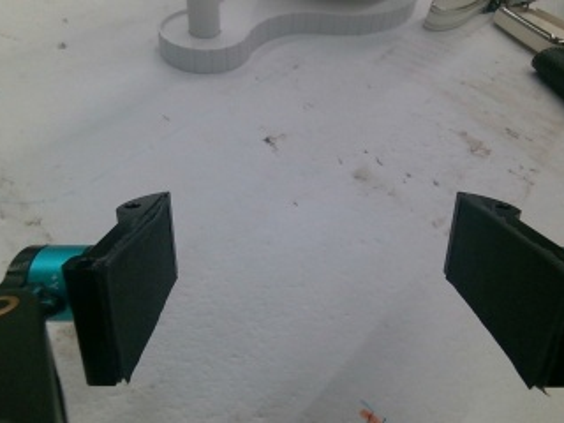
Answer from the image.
The z-distance from the camera to the spot at pixel x=27, y=133 is 0.191 m.
Out of the spot at pixel x=219, y=184 and the spot at pixel x=148, y=318, closest to the camera is the spot at pixel x=148, y=318.
The z-distance from the camera to the spot at pixel x=180, y=247 is 0.158 m.
The direct distance between the spot at pixel x=219, y=184 and the spot at pixel x=217, y=175 works out to 0.006 m.
For the spot at pixel x=483, y=281 versus the spot at pixel x=527, y=166, closer to the camera is the spot at pixel x=483, y=281.
From the lens, the spot at pixel x=217, y=175 is about 0.185 m away.
The estimated distance from the spot at pixel x=527, y=166 to the spot at pixel x=483, y=281 is 0.155 m.
